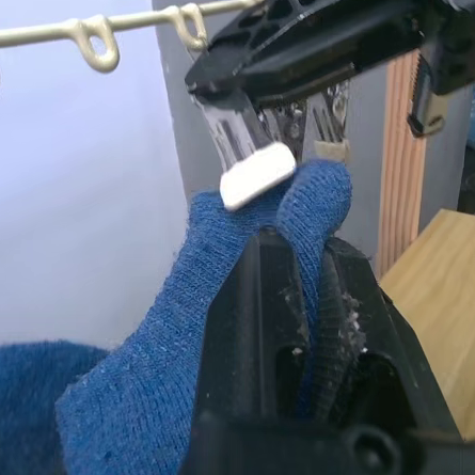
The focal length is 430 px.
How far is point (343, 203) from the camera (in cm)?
10.5
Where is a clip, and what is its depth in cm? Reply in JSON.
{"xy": [257, 172], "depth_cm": 11.9}
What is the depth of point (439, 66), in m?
0.12
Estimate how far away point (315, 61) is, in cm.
11.6
